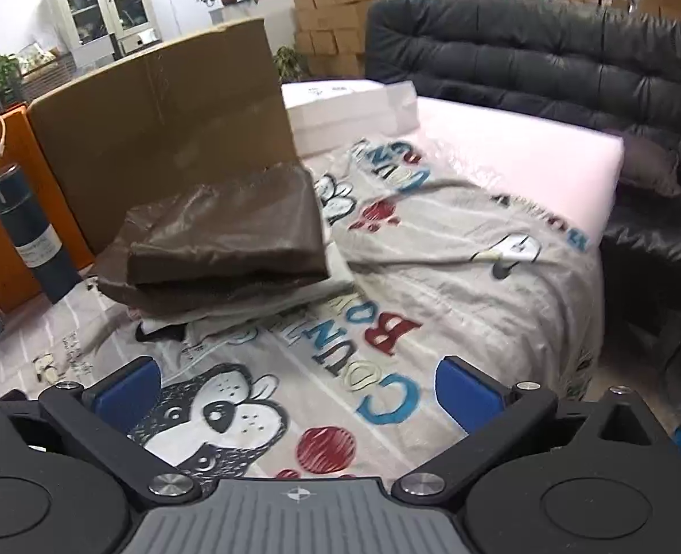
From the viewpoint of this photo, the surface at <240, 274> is 0.391m away.
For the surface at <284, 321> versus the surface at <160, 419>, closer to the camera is the surface at <160, 419>.
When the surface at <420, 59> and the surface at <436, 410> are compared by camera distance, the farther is the surface at <420, 59>.
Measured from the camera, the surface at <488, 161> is 0.646m away.
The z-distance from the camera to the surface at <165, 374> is 0.411m.
